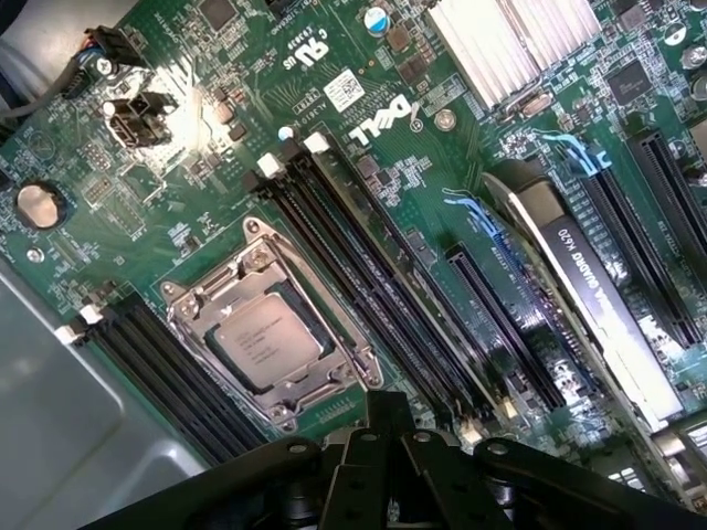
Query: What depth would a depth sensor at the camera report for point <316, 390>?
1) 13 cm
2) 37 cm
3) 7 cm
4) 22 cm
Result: 4
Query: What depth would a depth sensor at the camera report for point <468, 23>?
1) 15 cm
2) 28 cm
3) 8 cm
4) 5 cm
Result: 1
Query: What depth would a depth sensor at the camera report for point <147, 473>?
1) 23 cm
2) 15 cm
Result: 1
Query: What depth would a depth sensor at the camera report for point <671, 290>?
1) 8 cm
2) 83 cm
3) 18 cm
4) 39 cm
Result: 3
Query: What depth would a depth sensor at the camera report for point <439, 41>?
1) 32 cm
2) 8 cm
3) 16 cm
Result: 3
